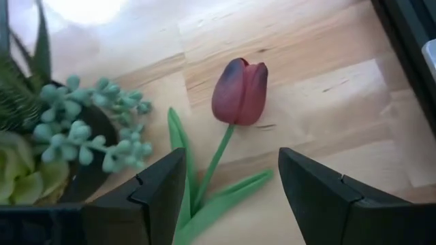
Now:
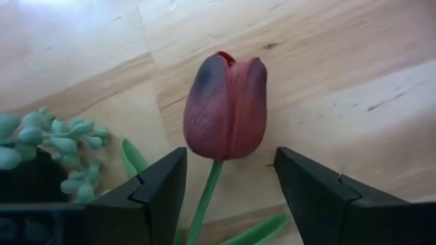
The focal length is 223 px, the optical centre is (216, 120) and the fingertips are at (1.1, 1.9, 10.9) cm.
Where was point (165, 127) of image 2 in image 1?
[190, 101]
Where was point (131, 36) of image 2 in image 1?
[171, 41]
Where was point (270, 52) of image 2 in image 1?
[262, 54]
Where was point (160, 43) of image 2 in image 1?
[191, 47]
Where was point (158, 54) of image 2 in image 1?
[189, 53]
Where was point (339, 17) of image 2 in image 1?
[306, 34]
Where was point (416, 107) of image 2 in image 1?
[353, 90]
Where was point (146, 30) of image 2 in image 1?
[182, 38]
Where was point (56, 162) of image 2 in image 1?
[111, 122]
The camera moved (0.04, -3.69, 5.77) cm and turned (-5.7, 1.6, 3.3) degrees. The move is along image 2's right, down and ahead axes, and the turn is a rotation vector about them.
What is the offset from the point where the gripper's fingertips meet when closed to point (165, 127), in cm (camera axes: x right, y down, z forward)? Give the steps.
In image 1: (190, 101)
Lens distortion: small
With the camera's turn undone = (190, 101) rotated by (5.7, -1.6, -3.3) degrees = (182, 80)
Parallax in y = 80 − 127 = -47 px
Pixels from centre = 80 − 120 = -40 px
Depth = (focal length × move down − pixels from centre × move ahead) / parallax = (223 × (-3.69) − (-40) × 5.77) / (-47) = (-822.87 − (-230.8)) / (-47) = -592.07 / (-47) = 12.6 cm
Right of the camera = (x − centre x) × depth / focal length = (165 − 216) × 12.6 / 223 = -2.9 cm
Down from the camera = (y − centre y) × depth / focal length = (127 − 120) × 12.6 / 223 = 0.4 cm
From the fingertips = (right, down, depth) − fingertips = (-2.9, 0.4, 12.6) − (1.1, 1.9, 10.9) = (-4.0, -1.5, 1.7) cm
Would closing now pinch that exact spot? no
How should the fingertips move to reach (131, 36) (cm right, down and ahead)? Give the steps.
In image 1: (171, 41)
Lens distortion: small
With the camera's turn undone = (171, 41) rotated by (5.7, -1.6, -3.3) degrees = (157, 18)
Parallax in x = 157 − 131 = 26 px
Pixels from centre = 157 − 216 = -59 px
Depth = (focal length × move right − pixels from centre × move ahead) / parallax = (223 × 0.04 − (-59) × 5.77) / 26 = (8.92 − (-340.43)) / 26 = 349.35 / 26 = 13.4 cm
Right of the camera = (x − centre x) × depth / focal length = (131 − 216) × 13.4 / 223 = -5.1 cm
Down from the camera = (y − centre y) × depth / focal length = (36 − 120) × 13.4 / 223 = -5.0 cm
From the fingertips = (right, down, depth) − fingertips = (-5.1, -5.0, 13.4) − (1.1, 1.9, 10.9) = (-6.2, -6.9, 2.5) cm
Would closing now pinch that exact spot? no
